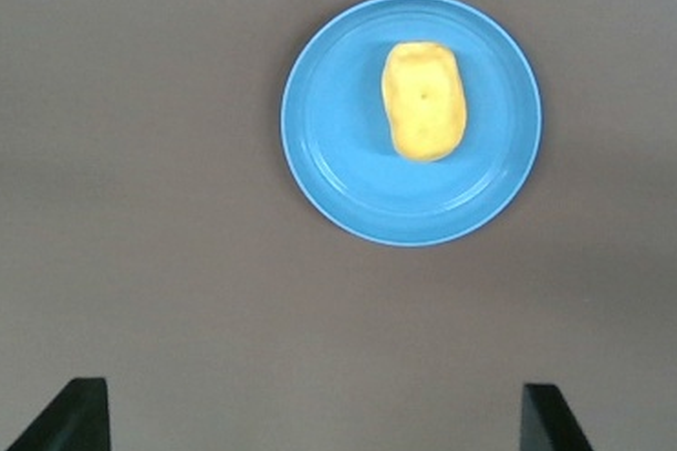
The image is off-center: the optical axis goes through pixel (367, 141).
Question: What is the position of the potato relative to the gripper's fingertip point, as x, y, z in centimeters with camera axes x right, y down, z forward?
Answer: (5.2, -8.4, 33.9)

